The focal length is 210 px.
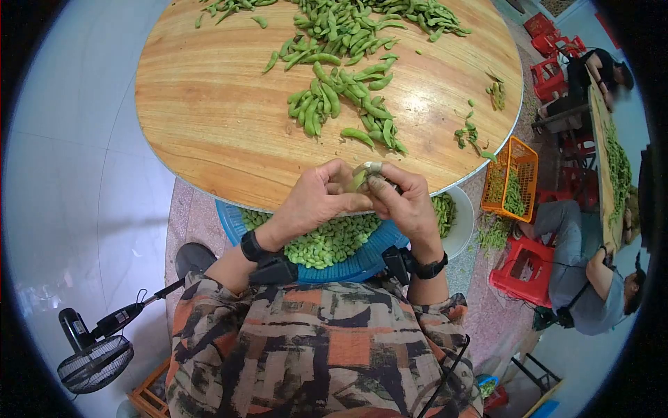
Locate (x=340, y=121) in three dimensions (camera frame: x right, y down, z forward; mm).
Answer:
(16, -128, 332)

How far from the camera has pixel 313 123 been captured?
0.323 m

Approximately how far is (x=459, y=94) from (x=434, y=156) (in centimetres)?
15.0

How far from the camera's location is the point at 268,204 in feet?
1.106

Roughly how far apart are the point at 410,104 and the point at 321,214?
24.9 cm

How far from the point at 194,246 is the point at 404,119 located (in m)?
1.379

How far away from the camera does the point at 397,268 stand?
319mm

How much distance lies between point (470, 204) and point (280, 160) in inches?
29.28

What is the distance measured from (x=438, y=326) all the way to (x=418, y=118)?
1.142ft

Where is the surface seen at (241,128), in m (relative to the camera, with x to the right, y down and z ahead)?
(-0.155, -0.124, 0.335)

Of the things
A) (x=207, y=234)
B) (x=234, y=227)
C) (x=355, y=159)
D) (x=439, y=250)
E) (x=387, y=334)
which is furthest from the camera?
(x=207, y=234)

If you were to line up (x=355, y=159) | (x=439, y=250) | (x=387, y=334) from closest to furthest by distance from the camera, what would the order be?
(x=387, y=334), (x=439, y=250), (x=355, y=159)

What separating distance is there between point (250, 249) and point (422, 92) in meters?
0.386

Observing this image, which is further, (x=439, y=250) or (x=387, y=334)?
(x=439, y=250)

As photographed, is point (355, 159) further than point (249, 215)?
No

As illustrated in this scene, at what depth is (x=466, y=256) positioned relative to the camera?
108.8 centimetres

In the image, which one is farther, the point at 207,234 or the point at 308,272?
the point at 207,234

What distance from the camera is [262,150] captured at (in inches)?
13.17

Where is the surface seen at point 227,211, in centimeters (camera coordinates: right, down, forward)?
(-20.9, 2.2, 39.7)

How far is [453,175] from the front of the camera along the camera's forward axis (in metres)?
0.331

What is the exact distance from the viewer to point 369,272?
364mm

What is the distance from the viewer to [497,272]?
105.9 cm

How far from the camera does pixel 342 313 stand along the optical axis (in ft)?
0.895
